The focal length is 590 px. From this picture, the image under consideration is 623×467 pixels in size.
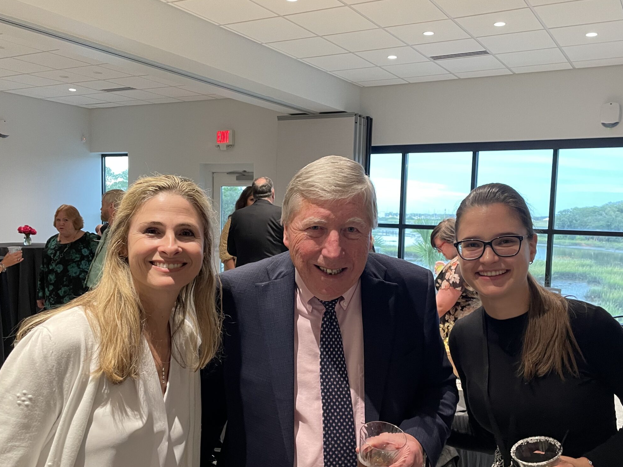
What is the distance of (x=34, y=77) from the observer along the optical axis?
8081 mm

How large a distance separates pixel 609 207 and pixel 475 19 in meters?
3.13

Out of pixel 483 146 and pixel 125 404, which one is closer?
pixel 125 404

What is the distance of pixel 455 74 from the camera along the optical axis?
24.0 feet

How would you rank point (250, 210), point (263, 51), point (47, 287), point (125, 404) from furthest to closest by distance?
point (263, 51) → point (250, 210) → point (47, 287) → point (125, 404)

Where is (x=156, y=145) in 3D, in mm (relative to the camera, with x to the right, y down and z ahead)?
(-2624, -1483, 10085)

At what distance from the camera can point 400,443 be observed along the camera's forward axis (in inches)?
48.3

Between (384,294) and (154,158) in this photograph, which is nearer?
(384,294)

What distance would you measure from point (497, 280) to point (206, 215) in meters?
0.74

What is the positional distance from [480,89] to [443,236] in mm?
4566

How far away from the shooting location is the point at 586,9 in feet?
16.0

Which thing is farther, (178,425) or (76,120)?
(76,120)

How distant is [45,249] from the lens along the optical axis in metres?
4.79

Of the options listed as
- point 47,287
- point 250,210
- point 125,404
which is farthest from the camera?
point 250,210

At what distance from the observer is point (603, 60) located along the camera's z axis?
21.1ft

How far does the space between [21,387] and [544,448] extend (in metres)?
1.11

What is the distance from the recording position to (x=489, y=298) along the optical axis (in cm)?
150

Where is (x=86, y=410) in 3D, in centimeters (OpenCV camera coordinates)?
(-44, 35, 115)

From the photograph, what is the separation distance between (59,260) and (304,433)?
352 cm

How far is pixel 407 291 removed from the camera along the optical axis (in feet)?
4.91

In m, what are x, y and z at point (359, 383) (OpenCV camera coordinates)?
(0.12, 0.36, 1.40)

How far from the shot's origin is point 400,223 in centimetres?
833

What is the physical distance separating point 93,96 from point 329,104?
4.04m
